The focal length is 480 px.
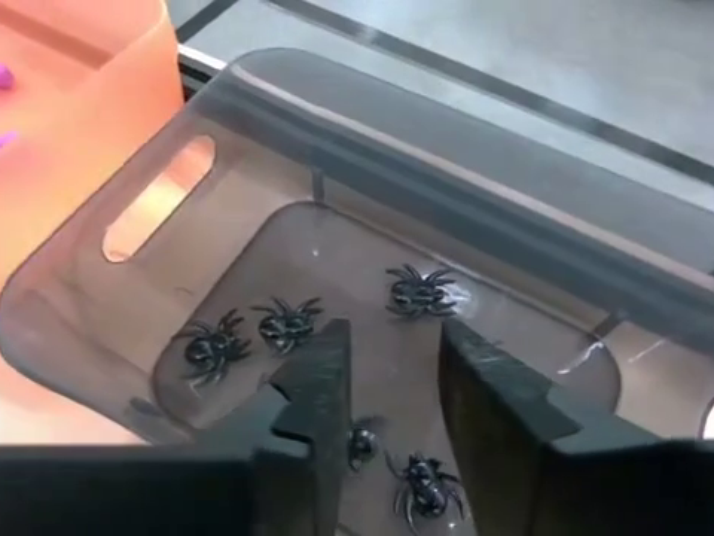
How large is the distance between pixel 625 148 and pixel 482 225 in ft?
4.553

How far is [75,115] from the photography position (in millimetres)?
192

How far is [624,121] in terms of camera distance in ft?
4.648

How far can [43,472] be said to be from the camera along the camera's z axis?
0.033 m

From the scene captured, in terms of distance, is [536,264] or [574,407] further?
[536,264]

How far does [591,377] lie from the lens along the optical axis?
0.200 m

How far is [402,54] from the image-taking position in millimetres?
1558

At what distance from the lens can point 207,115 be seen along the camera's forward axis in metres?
0.173

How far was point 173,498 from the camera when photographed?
0.112 feet

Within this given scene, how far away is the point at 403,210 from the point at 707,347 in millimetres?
142

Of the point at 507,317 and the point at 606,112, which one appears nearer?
the point at 507,317

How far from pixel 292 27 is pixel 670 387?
66.61 inches

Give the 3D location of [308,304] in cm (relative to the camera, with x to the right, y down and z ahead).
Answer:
(-2.2, 1.6, 21.7)

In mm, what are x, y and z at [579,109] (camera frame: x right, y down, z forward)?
(667, -475, 1437)

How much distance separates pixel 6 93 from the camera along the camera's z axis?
278 millimetres

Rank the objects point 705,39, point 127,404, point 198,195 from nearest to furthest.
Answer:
point 127,404 → point 198,195 → point 705,39

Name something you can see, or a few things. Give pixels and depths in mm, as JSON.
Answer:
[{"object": "smoky grey plastic tray", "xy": [659, 283], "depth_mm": 197}]

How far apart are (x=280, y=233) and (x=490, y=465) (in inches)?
6.92
